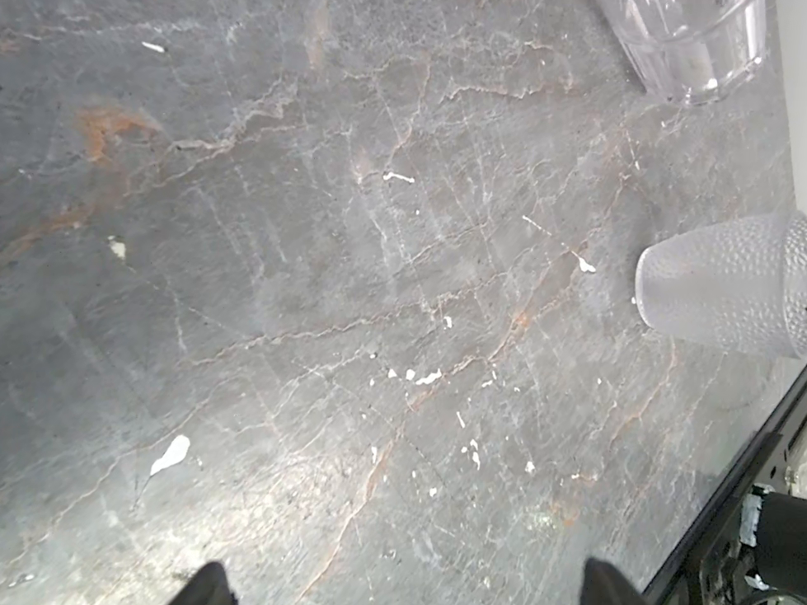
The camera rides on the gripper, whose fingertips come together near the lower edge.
Question: left or right for the frosted tumbler @ 731,279
Tell me briefly.
Answer: Should be right.

Question: How far should I advance the hand so its fingertips are level with the frosted tumbler @ 731,279, in cm? Tell me briefly.
Answer: Around 19.0 cm to go.

